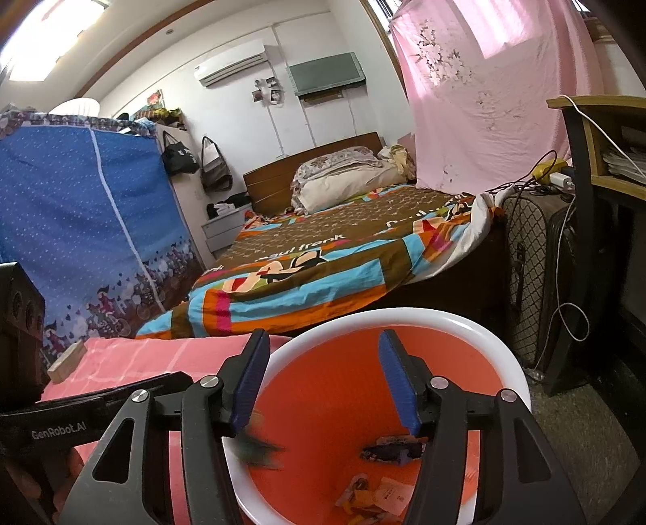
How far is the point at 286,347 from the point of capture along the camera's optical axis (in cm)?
28.6

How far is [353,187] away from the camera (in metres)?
1.815

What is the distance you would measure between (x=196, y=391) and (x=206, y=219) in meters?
2.426

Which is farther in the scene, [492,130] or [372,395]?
[492,130]

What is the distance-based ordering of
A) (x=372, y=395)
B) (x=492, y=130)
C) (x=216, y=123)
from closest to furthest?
(x=372, y=395) → (x=492, y=130) → (x=216, y=123)

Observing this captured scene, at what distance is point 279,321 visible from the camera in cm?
58.0

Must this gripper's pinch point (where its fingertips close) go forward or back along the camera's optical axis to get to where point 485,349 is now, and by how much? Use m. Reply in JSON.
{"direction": "forward", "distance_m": 0.060}

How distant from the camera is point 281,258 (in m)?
0.927

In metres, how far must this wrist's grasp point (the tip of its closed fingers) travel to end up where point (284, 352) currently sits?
0.170

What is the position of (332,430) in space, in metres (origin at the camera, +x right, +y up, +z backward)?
(0.016, -0.221, -0.290)

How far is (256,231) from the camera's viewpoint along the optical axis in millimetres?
1850

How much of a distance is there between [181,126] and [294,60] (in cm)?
141.4

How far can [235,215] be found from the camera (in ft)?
6.886

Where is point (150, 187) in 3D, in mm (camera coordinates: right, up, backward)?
(-1175, 563, -1356)

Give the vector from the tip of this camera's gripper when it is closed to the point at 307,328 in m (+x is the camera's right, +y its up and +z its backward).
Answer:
(-0.031, -0.103, -0.443)

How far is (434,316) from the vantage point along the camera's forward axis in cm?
25.6

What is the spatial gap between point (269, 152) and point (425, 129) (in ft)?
5.250

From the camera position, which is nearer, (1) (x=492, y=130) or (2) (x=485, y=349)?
(2) (x=485, y=349)

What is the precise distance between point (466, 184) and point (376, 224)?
0.550m

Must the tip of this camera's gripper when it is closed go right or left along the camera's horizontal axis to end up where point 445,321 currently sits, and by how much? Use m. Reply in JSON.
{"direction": "right", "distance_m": 0.136}

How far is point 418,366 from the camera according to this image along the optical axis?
83 mm

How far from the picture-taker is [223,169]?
227.1 cm

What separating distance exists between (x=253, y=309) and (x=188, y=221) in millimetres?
1673

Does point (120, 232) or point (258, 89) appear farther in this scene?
point (258, 89)

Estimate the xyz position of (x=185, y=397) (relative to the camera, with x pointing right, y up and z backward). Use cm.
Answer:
(-4.3, -4.1, -6.4)

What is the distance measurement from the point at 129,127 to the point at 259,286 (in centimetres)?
168.6

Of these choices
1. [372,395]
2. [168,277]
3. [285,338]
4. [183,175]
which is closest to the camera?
[372,395]
